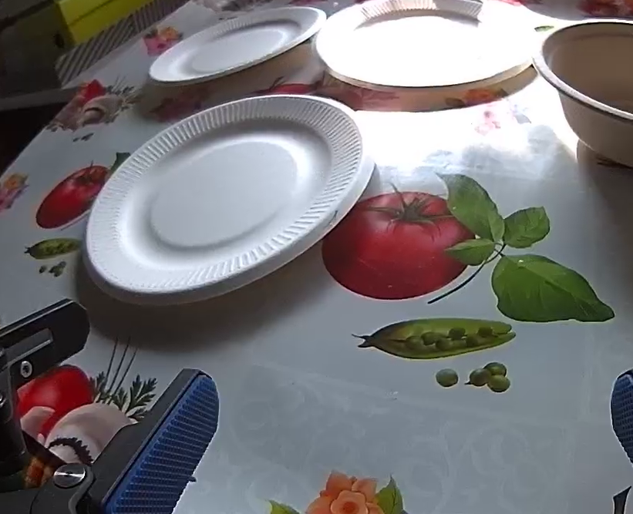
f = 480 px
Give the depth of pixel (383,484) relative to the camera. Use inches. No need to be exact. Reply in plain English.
5 inches from the camera.
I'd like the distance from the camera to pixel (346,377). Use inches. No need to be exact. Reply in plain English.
About 7 inches from the camera.
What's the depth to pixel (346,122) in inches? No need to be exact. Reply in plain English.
The camera is 11 inches from pixel (346,122).
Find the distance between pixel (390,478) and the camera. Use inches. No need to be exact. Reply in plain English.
The camera is 5 inches from pixel (390,478).
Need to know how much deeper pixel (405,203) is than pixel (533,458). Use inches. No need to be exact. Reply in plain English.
Looks like 4 inches.
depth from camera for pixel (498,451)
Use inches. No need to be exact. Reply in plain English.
Its depth is about 5 inches.
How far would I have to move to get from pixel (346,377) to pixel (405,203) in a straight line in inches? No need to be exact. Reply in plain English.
It comes to 4 inches.
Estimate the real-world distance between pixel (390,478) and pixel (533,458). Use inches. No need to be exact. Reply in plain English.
Best guess: 2 inches.
